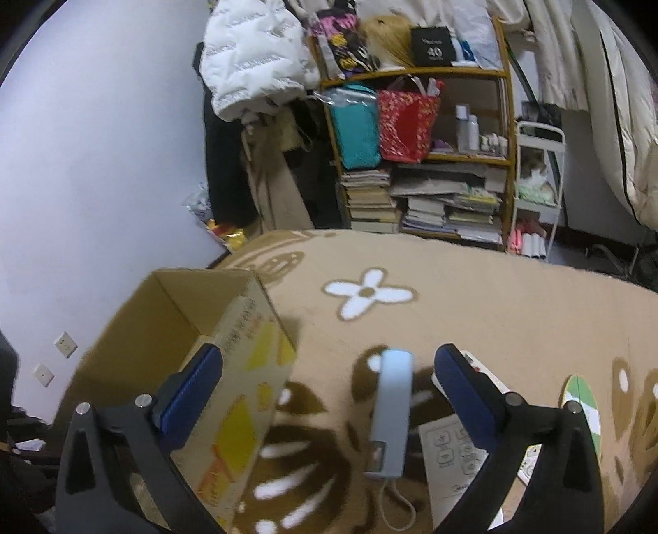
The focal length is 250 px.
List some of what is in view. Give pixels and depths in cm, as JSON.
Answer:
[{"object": "white button panel", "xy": [452, 452], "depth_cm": 12.6}, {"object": "box", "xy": [230, 370], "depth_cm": 14.3}, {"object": "bookshelf", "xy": [424, 173], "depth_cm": 92.0}]

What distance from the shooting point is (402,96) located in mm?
625

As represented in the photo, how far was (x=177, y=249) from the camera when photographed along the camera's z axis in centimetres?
100.1

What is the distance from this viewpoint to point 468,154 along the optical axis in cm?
72.8

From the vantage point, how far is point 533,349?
18.1cm

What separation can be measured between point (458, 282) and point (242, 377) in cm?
25.5

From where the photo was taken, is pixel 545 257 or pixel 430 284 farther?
pixel 545 257

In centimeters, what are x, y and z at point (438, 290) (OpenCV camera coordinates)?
(12.7, 2.1, 27.7)

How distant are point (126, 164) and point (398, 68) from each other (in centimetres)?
108.5

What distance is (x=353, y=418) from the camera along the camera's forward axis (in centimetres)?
18.2

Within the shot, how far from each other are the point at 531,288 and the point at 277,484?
0.343m

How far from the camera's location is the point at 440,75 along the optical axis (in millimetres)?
608

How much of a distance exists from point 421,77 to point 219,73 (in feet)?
2.077

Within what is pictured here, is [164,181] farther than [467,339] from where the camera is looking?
Yes

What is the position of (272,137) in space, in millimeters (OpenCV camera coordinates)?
(-220, -524, 873)

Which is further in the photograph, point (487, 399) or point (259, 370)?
point (259, 370)

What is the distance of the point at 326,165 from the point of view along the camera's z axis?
1049 mm

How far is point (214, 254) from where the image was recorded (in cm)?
118.7
